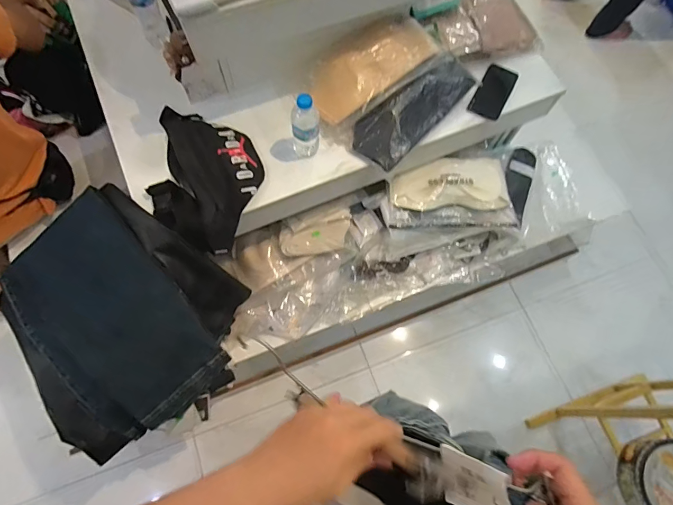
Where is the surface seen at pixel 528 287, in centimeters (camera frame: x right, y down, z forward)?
(68.5, 12.6, 145.5)

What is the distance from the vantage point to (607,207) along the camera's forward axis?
140.5 cm

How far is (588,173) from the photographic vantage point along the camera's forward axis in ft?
4.629

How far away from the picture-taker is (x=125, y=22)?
3.186 feet

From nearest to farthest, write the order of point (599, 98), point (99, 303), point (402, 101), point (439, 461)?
point (439, 461)
point (99, 303)
point (402, 101)
point (599, 98)

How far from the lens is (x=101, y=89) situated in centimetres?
97.8

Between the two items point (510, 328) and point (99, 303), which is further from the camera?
point (510, 328)

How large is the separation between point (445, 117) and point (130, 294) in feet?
2.636

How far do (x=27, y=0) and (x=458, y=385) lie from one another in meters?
1.758

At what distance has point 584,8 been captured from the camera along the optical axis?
1882 mm

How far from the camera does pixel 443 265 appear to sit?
114.4 cm

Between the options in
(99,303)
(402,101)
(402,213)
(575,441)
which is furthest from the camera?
(575,441)

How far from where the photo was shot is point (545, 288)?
1470 mm

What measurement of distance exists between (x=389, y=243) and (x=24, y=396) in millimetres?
1266

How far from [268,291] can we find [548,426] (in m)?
0.995

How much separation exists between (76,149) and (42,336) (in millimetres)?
681

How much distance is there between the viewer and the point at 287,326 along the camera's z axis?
1.099 meters

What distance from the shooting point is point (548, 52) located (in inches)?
72.47

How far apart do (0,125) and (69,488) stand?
102.7cm

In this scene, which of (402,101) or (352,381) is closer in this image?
(402,101)

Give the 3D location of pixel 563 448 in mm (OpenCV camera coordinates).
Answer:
(718, 621, 1291)

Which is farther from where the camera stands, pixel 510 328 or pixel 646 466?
pixel 510 328

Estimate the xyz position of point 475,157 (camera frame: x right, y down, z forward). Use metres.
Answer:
(0.390, -0.266, 1.141)
